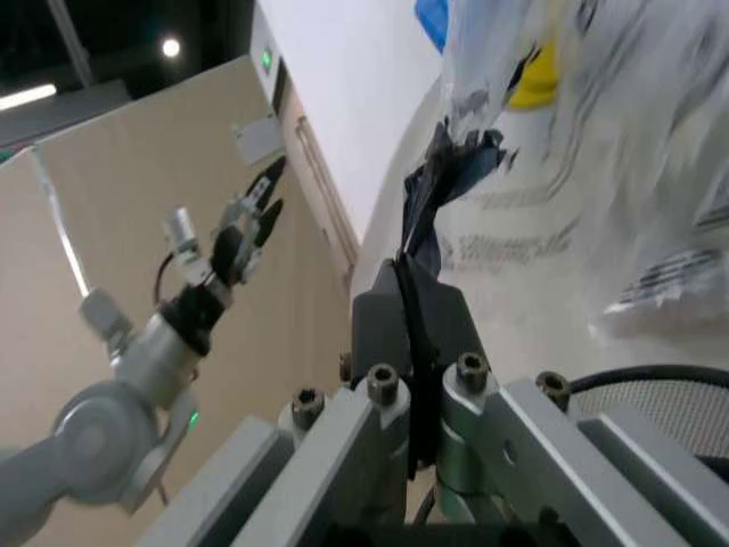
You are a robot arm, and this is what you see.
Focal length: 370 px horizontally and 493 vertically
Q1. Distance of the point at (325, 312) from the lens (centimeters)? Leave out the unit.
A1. 225.8

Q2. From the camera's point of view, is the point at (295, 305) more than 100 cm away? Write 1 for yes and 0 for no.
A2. 1

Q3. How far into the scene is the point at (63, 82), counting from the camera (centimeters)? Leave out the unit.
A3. 337.2

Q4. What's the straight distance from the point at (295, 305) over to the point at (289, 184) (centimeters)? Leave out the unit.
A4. 59.9

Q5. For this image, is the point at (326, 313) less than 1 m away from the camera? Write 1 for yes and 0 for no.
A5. 0

